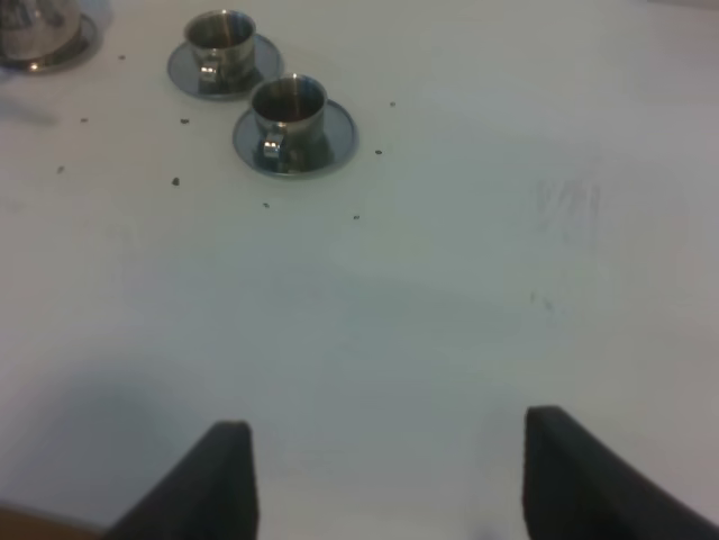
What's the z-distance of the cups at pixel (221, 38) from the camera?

approx. 22.4 inches

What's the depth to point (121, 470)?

approx. 14.6 inches

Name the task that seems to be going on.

Possibly handling or arranging cups and saucers

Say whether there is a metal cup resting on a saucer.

Yes, a metal cup is resting on a saucer.

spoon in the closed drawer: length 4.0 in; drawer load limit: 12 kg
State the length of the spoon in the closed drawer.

4.0 in

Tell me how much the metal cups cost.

I can't tell the cups' price from a photo.

